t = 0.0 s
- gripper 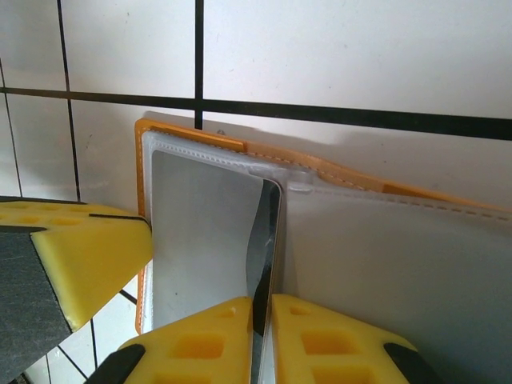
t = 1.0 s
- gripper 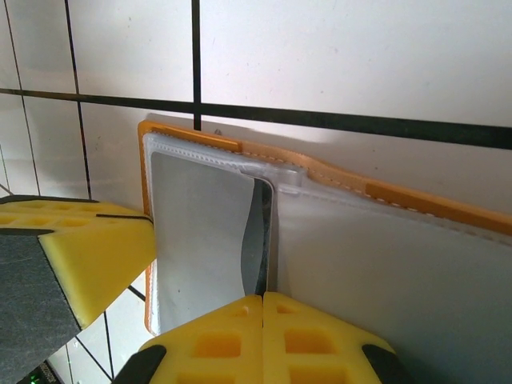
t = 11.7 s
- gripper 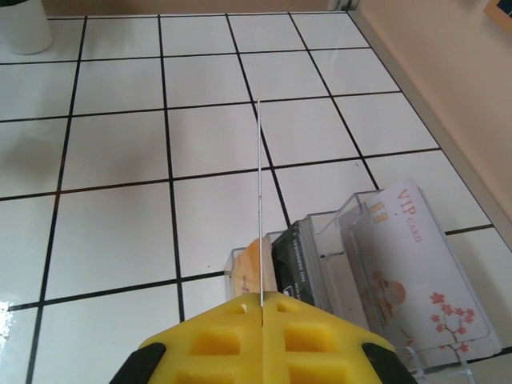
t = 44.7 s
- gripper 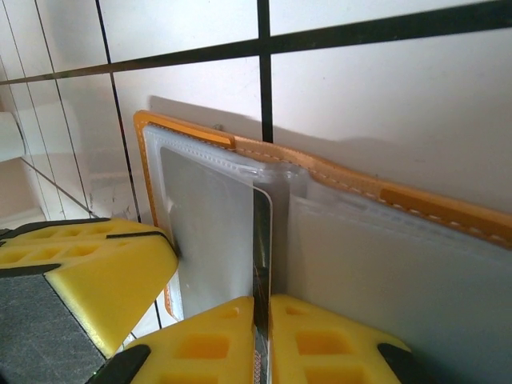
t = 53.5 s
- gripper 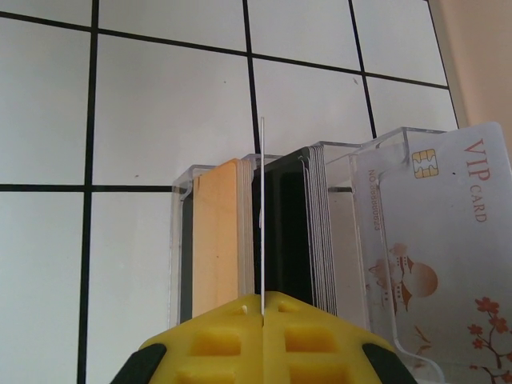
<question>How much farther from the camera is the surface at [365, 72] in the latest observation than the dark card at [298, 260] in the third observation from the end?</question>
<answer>0.070 m.</answer>
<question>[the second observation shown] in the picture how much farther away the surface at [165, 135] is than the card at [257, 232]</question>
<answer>0.025 m.</answer>
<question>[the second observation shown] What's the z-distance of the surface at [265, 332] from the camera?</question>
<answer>0.068 m.</answer>
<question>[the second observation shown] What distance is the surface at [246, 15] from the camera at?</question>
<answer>0.087 m.</answer>
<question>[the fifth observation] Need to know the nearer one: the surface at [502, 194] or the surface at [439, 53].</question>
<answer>The surface at [502, 194].</answer>
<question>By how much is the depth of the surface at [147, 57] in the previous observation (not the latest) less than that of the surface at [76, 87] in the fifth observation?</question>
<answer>0.060 m.</answer>
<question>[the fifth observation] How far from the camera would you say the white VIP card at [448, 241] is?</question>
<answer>0.114 m.</answer>
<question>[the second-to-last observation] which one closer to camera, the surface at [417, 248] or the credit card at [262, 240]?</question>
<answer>The surface at [417, 248].</answer>
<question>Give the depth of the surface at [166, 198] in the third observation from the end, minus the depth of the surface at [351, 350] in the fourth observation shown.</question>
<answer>0.227 m.</answer>
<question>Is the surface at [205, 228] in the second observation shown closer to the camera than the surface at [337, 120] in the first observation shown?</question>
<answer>No.</answer>
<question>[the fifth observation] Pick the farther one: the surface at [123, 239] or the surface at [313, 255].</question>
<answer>The surface at [123, 239].</answer>
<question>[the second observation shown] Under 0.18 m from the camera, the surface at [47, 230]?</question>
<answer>Yes.</answer>
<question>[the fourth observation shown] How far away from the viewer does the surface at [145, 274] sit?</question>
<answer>0.114 m.</answer>
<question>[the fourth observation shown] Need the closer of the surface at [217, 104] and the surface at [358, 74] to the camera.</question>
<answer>The surface at [358, 74].</answer>
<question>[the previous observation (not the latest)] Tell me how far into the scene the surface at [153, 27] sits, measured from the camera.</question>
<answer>0.110 m.</answer>
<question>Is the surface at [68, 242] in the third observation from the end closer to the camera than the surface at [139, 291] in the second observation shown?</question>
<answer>No.</answer>
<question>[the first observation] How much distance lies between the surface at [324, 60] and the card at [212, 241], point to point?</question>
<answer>0.063 m.</answer>
